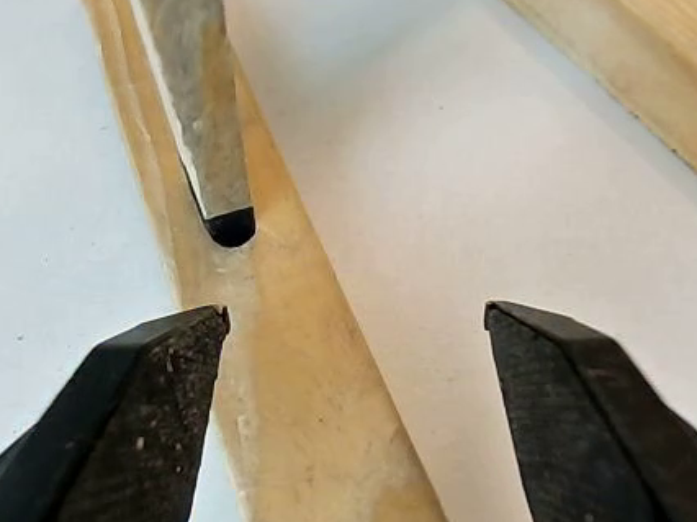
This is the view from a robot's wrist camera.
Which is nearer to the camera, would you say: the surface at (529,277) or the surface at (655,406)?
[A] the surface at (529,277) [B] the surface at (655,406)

B

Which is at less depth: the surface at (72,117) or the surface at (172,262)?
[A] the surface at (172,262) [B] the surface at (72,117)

A

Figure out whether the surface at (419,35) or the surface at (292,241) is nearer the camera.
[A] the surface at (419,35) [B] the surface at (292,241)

B

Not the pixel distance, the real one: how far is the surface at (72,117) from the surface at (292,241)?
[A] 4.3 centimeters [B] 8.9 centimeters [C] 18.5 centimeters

B

